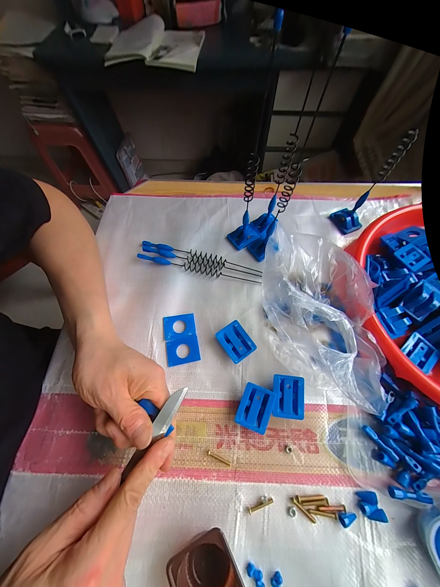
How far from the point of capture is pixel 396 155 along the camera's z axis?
0.254m

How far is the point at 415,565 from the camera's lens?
19.1 centimetres

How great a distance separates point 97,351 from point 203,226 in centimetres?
24.6

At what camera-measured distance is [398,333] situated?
0.827ft

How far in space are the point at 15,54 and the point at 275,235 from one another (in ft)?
4.451

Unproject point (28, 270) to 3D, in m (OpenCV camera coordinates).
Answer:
(-1.089, -0.130, 1.180)

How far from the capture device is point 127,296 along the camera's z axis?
0.984 ft

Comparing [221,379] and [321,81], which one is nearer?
[221,379]

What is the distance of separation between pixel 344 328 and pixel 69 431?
0.324 m

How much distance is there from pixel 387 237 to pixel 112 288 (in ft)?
1.374

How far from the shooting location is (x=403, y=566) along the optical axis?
19.0cm

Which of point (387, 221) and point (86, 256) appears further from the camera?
point (387, 221)

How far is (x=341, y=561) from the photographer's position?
0.621 ft

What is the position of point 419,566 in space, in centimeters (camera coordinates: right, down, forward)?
(18.4, 25.1, 19.1)

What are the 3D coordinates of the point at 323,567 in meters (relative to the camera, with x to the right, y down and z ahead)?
(0.094, 0.249, 0.189)

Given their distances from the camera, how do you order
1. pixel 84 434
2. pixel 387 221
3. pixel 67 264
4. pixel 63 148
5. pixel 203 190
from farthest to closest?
pixel 63 148 → pixel 203 190 → pixel 387 221 → pixel 67 264 → pixel 84 434

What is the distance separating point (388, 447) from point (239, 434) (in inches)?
6.12

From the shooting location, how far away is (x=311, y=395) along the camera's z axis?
9.76 inches

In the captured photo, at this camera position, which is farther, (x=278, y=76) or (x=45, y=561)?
(x=278, y=76)

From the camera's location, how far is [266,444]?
0.227 metres

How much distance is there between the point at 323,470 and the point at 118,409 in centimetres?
21.7

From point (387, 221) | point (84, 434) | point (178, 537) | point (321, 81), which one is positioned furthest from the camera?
point (321, 81)

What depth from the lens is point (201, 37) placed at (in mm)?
974
